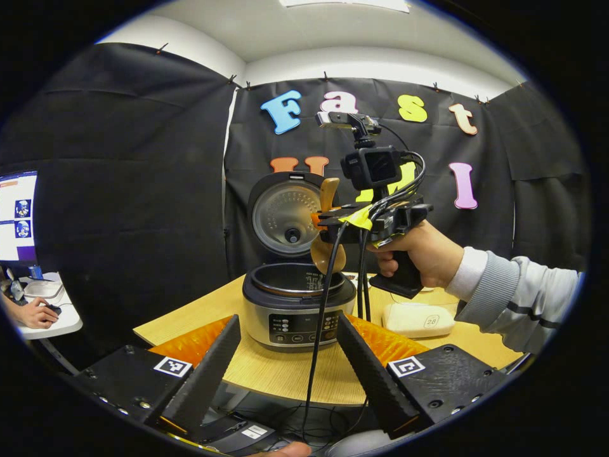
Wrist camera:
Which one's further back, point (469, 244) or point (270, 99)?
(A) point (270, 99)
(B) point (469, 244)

A

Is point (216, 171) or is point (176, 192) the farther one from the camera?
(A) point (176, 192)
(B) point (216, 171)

B

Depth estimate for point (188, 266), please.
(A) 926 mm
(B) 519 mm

A

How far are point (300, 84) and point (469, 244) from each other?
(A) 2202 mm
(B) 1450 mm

B

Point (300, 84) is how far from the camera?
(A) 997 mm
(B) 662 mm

A

